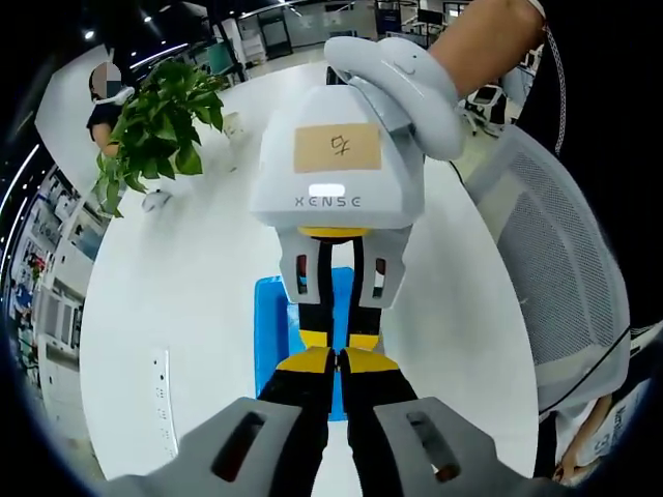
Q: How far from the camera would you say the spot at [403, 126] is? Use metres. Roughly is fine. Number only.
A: 0.06
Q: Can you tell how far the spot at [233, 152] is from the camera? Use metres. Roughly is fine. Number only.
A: 0.53
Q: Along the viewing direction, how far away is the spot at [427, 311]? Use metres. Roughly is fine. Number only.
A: 0.26
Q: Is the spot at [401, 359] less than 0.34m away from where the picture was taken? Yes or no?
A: Yes.
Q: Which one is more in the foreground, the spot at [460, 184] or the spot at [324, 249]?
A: spot at [324, 249]
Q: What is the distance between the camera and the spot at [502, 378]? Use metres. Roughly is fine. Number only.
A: 0.19
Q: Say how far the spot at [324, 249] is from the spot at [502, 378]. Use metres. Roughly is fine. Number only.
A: 0.29
